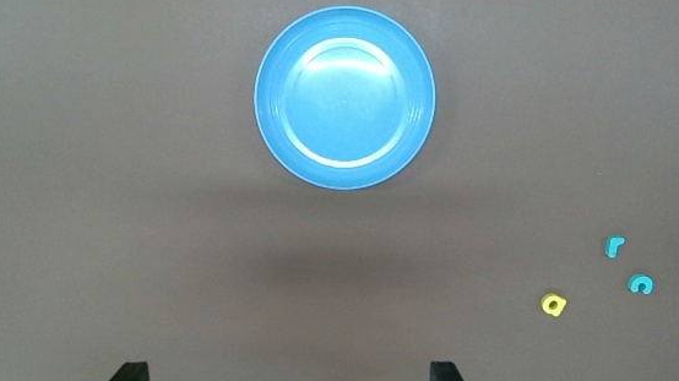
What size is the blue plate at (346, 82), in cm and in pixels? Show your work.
True size ~ 19.9 cm
Edge pixels: (345, 6), (345, 189)
Size in pixels = 189 - 6 = 183 px
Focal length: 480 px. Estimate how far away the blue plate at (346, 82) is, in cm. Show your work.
Distance = focal length * true size / size in pixels = 480 * 19.9 / 183 = 52.2 cm
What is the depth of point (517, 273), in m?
0.573
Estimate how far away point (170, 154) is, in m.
0.567
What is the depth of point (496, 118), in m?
0.537
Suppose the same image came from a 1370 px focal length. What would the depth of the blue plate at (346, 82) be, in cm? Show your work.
Distance = focal length * true size / size in pixels = 1370 * 19.9 / 183 = 149.0 cm
